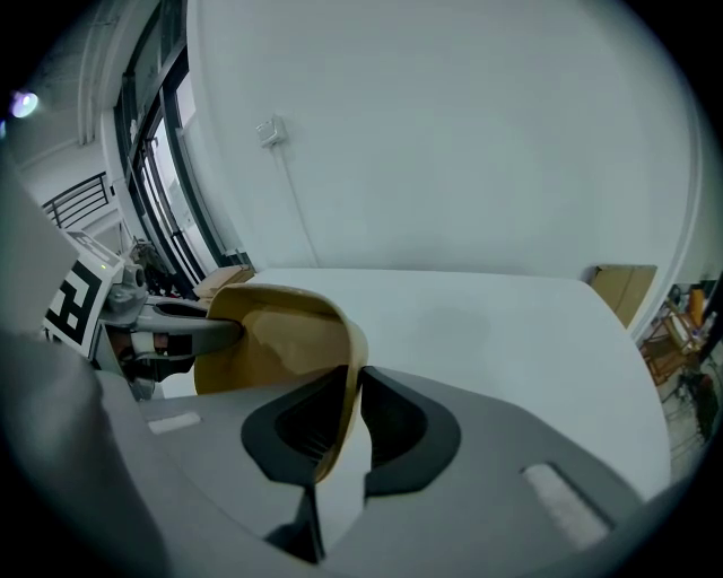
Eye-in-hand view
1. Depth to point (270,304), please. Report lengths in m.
0.156 m
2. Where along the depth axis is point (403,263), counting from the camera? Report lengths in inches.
21.3 in
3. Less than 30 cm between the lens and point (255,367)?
Yes
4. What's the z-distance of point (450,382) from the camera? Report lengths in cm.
20.4 cm
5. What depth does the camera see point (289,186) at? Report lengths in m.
0.502 m
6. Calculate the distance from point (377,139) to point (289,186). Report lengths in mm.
318 mm
